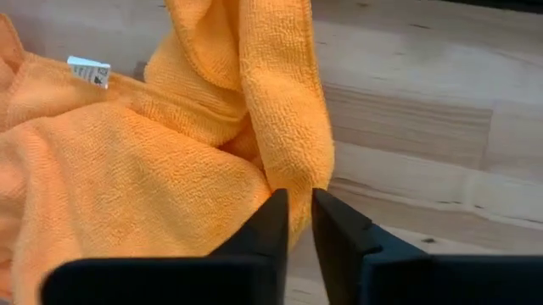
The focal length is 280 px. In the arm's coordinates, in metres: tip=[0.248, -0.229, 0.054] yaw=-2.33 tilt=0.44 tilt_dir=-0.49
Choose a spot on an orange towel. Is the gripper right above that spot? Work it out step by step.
Orange towel: pixel (153, 161)
Where the gripper would land: (304, 194)
Error right in the image ≈ -0.082 m
Error up in the image ≈ 0.016 m
Image right, in the arm's axes = (cos(yaw), sin(yaw)) = (cos(-2.33), sin(-2.33)) = (-0.688, -0.725)
Image up, in the arm's axes = (-sin(yaw), cos(yaw)) = (0.725, -0.688)
Move = error right × image right + error up × image up = -0.082 × (-0.688, -0.725) + 0.016 × (0.725, -0.688) = (0.068, 0.048) m
Goal = tip + move = (0.248, -0.229) + (0.068, 0.048) = (0.316, -0.181) m
Length of the move = √(0.068² + 0.048²) = 0.083 m
Lined up (within 0.02 m)? 0.083 ≥ 0.02, so no
